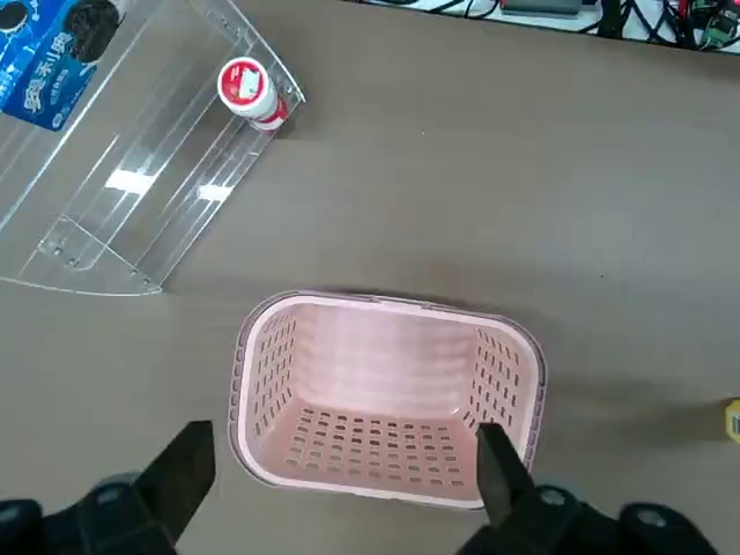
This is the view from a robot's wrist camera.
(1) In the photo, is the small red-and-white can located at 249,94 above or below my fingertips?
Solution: above
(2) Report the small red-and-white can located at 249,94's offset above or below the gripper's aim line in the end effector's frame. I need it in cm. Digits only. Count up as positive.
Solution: 20.5
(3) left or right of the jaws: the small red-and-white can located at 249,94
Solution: left
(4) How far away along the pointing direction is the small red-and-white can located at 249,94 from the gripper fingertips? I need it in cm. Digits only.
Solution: 32.6
